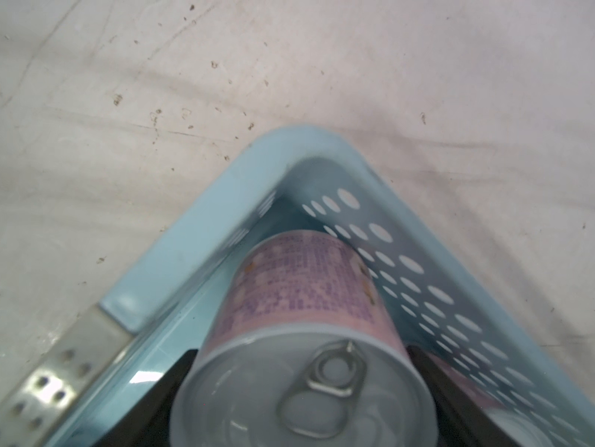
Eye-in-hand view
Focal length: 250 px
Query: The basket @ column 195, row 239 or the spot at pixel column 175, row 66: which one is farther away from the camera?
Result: The spot at pixel column 175, row 66.
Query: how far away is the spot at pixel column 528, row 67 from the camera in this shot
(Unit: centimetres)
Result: 17.5 cm.
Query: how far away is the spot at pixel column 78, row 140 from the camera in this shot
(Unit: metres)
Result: 0.126 m.
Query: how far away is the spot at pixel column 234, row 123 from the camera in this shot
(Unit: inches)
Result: 5.5 in.
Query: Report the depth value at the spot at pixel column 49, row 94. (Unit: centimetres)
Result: 12.4 cm.
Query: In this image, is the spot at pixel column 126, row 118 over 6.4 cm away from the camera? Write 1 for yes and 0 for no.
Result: 1
